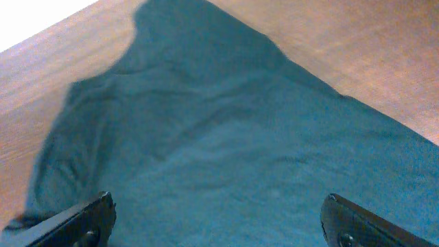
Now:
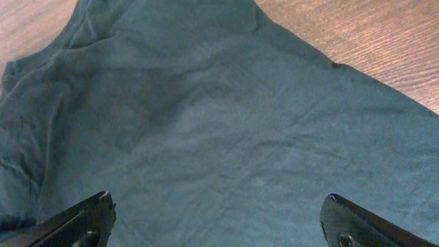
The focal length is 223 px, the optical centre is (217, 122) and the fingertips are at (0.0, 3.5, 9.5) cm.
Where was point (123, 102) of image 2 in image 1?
[162, 118]
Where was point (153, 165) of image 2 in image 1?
[183, 173]
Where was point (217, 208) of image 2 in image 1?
[237, 215]
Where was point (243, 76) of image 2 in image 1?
[264, 102]
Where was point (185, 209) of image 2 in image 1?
[208, 214]
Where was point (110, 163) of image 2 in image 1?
[145, 170]
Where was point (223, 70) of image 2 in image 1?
[248, 96]
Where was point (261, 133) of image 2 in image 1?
[278, 150]
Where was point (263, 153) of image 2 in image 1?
[279, 167]
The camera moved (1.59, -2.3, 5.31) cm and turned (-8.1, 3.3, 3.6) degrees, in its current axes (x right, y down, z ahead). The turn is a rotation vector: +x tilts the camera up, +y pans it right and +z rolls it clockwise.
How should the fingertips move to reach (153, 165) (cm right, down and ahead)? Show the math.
Match in image 1: (183, 173)
Lens distortion: small
Without the rotation = (183, 173) rotated by (8.1, -3.3, -3.6) degrees = (173, 143)
Parallax in y = 143 - 165 = -22 px
Pixels from centre = 143 - 122 = 21 px
Depth = (focal length × move down - pixels from centre × move ahead) / parallax = (223 × (-2.3) - 21 × 5.31) / (-22) = (-512.9 - 111.51) / (-22) = -624.41 / (-22) = 28.4 cm
Right of the camera = (x - centre x) × depth / focal length = (153 - 217) × 28.4 / 223 = -8.2 cm
Down from the camera = (y - centre y) × depth / focal length = (165 - 122) × 28.4 / 223 = 5.5 cm
From the fingertips = (right, down, depth) - fingertips = (-8.2, 5.5, 28.4) - (0.0, 3.5, 9.5) = (-8.2, 2.0, 18.9) cm
If I closed now, would that point be between the fingertips? no
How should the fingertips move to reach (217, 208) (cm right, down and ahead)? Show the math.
Match in image 1: (237, 215)
Lens distortion: small
Without the rotation = (237, 215) rotated by (8.1, -3.3, -3.6) degrees = (228, 179)
Parallax in y = 179 - 208 = -29 px
Pixels from centre = 179 - 122 = 57 px
Depth = (focal length × move down - pixels from centre × move ahead) / parallax = (223 × (-2.3) - 57 × 5.31) / (-29) = (-512.9 - 302.67) / (-29) = -815.57 / (-29) = 28.1 cm
Right of the camera = (x - centre x) × depth / focal length = (217 - 217) × 28.1 / 223 = 0.0 cm
Down from the camera = (y - centre y) × depth / focal length = (208 - 122) × 28.1 / 223 = 10.8 cm
From the fingertips = (right, down, depth) - fingertips = (0.0, 10.8, 28.1) - (0.0, 3.5, 9.5) = (0.0, 7.3, 18.6) cm
If I closed now, would that point be between the fingertips? no
